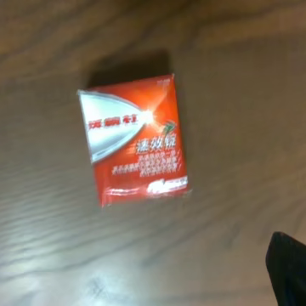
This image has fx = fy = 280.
The arm's lateral step to align the jaws with the small red box @ (x=137, y=140) is 4 mm to the right.
Seen from the camera, the small red box @ (x=137, y=140) lies at a depth of 196 mm.
